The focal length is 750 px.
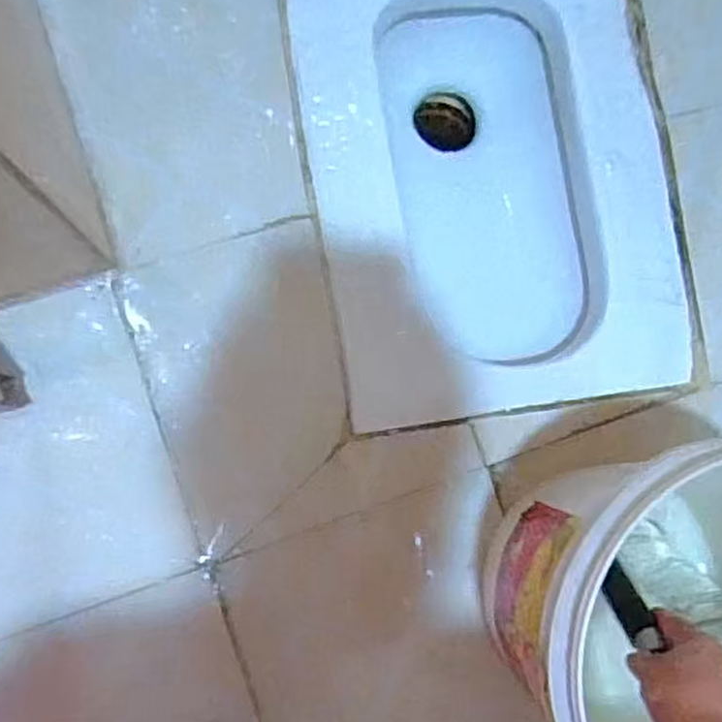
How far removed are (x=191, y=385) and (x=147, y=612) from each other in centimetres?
22.6

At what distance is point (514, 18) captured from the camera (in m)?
0.89

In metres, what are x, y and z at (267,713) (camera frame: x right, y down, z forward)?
(-0.091, 0.346, 0.720)

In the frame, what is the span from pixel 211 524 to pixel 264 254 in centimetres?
27.3

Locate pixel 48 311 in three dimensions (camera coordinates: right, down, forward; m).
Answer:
(-0.289, -0.044, 0.728)

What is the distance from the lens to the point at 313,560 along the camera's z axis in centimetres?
74.6

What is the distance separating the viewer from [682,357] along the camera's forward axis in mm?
804

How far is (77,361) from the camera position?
2.412 feet

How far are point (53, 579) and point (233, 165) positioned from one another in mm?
439

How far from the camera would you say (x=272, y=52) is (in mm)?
793

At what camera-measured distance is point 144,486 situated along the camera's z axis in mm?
740

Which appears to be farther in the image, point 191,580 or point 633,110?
point 633,110

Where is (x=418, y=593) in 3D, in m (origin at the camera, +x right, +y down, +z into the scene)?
(0.058, 0.238, 0.751)

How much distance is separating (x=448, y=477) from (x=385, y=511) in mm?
73

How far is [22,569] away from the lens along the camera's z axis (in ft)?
2.36

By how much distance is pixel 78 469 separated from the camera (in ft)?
2.41

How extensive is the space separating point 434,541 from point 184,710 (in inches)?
11.57

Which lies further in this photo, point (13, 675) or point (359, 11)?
point (359, 11)

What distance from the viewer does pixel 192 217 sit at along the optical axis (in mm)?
765

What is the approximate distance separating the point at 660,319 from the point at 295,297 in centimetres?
39.4
